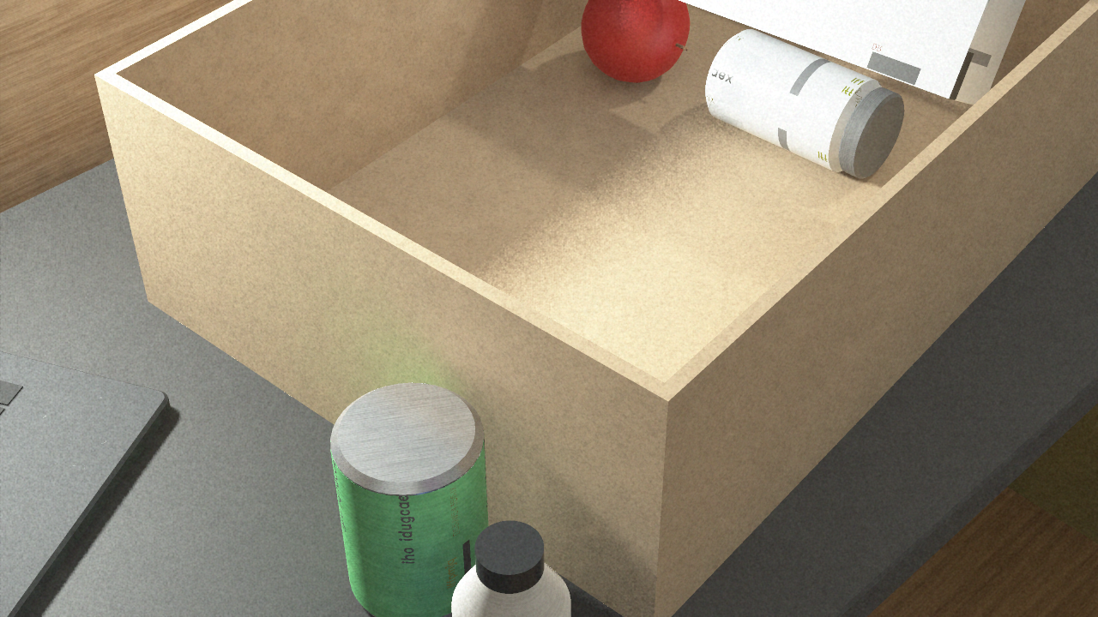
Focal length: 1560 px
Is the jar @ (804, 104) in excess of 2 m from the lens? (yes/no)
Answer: No
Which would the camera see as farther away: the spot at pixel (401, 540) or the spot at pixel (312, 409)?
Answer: The spot at pixel (312, 409)
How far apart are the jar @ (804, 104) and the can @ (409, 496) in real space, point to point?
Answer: 0.45 m
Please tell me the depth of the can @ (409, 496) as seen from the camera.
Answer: 0.73 m
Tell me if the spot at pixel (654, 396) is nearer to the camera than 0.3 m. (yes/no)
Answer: No
